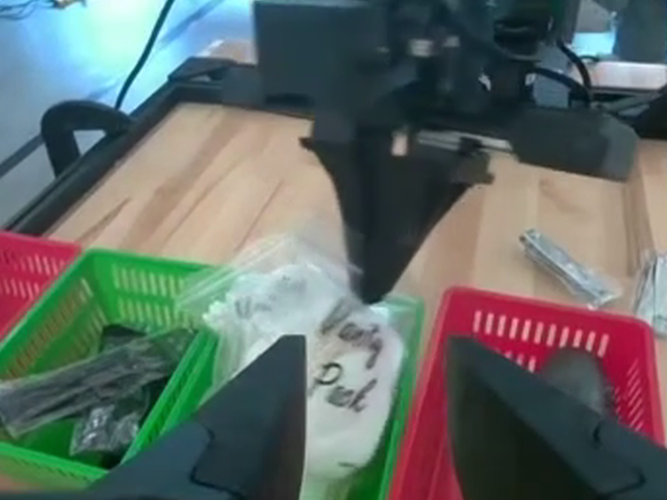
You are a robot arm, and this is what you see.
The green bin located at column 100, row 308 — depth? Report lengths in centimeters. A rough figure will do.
The distance between the lens and the green bin located at column 100, row 308 is 43 centimeters.
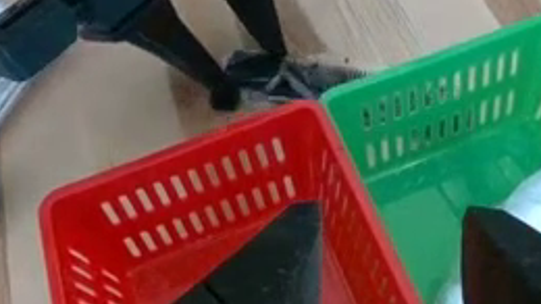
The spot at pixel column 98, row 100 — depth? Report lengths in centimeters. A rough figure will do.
The distance between the lens and the spot at pixel column 98, row 100 is 35 centimeters.
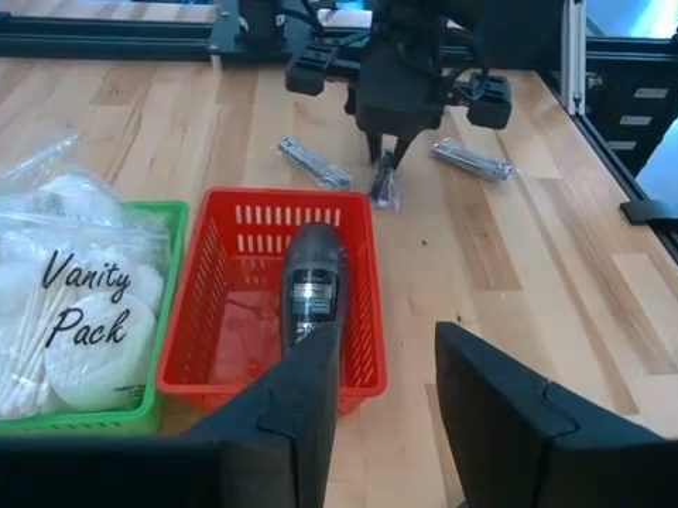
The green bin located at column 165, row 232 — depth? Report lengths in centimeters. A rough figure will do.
The distance between the lens and the green bin located at column 165, row 232 is 28 centimeters.
